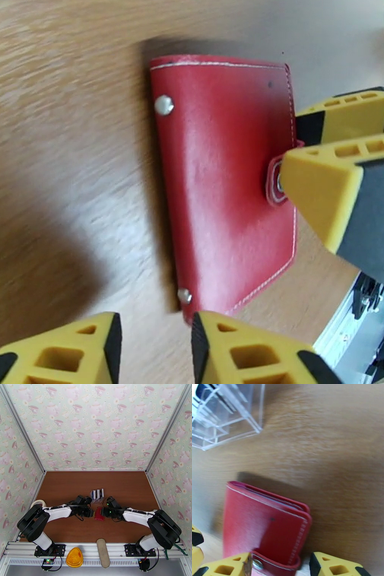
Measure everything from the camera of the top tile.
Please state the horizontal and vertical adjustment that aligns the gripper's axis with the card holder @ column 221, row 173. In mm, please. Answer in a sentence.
Translate 19mm to the right and 28mm up.

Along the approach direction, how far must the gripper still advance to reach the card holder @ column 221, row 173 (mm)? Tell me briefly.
Roughly 42mm.

